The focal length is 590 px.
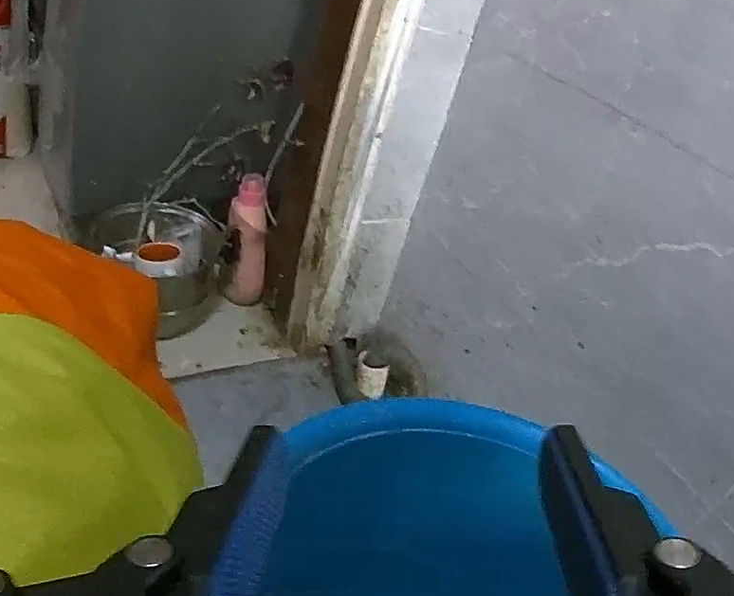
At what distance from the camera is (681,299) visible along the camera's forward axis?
53.7 centimetres

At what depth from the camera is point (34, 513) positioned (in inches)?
5.17

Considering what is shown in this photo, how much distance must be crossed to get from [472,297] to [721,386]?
383 millimetres

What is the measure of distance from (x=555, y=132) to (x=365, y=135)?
26.6 centimetres

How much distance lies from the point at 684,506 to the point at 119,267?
600 millimetres

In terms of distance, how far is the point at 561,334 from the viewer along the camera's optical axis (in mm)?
682

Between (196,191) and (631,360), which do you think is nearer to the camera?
(631,360)

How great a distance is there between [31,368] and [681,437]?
0.599 meters

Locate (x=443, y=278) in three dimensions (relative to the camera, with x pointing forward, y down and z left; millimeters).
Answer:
(864, -30, -114)

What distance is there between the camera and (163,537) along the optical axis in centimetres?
8.4

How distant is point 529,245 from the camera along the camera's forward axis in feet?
2.334

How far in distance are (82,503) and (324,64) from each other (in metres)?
0.757

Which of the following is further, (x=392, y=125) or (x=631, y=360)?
(x=392, y=125)

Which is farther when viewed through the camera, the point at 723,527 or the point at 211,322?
the point at 211,322

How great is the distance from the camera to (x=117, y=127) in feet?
3.078

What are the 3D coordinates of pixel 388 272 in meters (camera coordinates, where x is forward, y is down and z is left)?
(0.956, -0.042, -0.035)

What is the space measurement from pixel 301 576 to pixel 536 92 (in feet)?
1.949

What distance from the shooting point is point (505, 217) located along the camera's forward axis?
740mm

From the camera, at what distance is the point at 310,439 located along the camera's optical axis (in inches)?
12.33

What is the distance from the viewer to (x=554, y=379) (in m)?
0.700

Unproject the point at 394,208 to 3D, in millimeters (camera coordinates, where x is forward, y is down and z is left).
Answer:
(883, -136, -41)

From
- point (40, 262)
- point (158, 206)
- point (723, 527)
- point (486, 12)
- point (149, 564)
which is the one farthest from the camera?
point (158, 206)

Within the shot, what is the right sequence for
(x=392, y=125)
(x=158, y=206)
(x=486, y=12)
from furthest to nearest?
(x=158, y=206) > (x=392, y=125) > (x=486, y=12)
